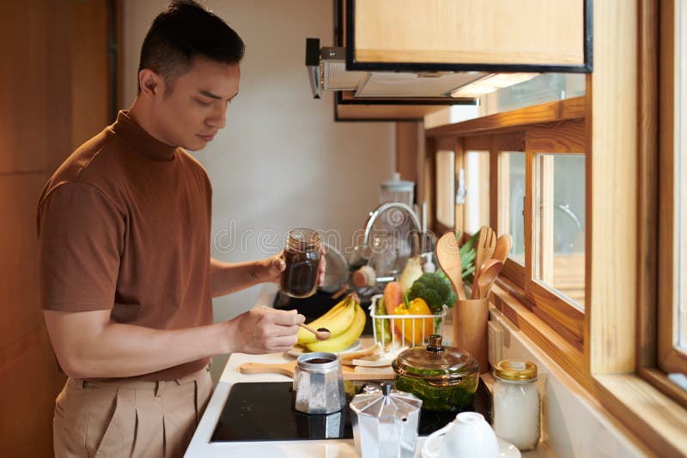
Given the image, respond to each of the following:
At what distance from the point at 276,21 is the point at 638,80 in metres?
2.89

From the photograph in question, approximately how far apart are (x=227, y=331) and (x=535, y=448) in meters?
0.64

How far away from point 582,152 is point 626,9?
323mm

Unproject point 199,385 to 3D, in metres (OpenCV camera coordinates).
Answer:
(-0.35, 0.39, 1.77)

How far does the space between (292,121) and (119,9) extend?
1.05 meters

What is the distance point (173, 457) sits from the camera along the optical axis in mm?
1649

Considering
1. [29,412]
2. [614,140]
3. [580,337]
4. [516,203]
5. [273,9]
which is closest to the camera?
[614,140]

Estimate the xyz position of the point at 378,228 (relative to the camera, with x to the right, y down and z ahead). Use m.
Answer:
(0.14, 0.00, 2.88)

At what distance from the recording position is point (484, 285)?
1720mm

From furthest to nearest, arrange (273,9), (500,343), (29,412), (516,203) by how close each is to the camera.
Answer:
(273,9) > (29,412) > (516,203) > (500,343)

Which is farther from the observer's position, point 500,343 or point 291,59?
point 291,59

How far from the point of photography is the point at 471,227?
2.79 m

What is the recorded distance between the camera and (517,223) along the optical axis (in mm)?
2135

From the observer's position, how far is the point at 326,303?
8.43 feet

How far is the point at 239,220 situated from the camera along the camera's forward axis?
3895 millimetres

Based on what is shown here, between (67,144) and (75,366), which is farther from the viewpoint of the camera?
(67,144)

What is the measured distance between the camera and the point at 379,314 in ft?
6.79

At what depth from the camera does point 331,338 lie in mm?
2020

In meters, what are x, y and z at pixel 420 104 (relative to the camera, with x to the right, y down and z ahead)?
(0.23, -0.37, 2.13)

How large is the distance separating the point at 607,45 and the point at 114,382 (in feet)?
4.00

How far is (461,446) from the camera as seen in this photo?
109 centimetres

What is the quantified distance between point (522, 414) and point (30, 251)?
7.79ft

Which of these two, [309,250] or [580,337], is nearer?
[580,337]
